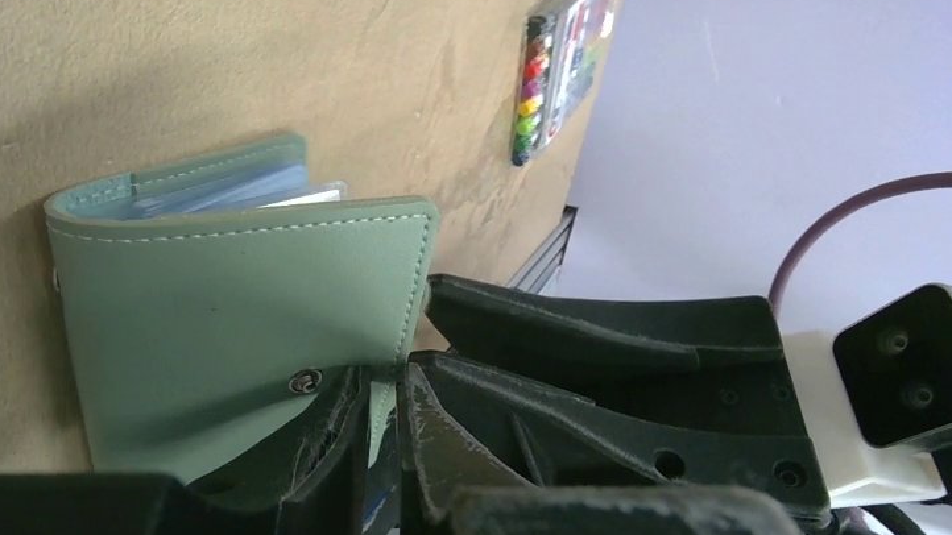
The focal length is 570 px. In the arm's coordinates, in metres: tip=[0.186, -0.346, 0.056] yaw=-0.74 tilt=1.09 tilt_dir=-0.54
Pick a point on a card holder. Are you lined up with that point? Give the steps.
Card holder: pixel (219, 301)
Spot straight below the gripper: (231, 314)
Offset right in the image ≈ -0.027 m
Offset up in the image ≈ 0.035 m
Image right, in the arm's axes = (cos(yaw), sin(yaw)) = (cos(-0.74), sin(-0.74)) = (0.738, -0.674)
Image up, in the arm's axes = (-sin(yaw), cos(yaw)) = (0.674, 0.738)
Move = offset right × image right + offset up × image up = -0.027 × (0.738, -0.674) + 0.035 × (0.674, 0.738) = (0.004, 0.044) m
Goal = tip + move = (0.186, -0.346) + (0.004, 0.044) = (0.190, -0.302) m
Length of the move = √(0.004² + 0.044²) = 0.044 m
Lined up (within 0.02 m)? 0.044 ≥ 0.02, so no
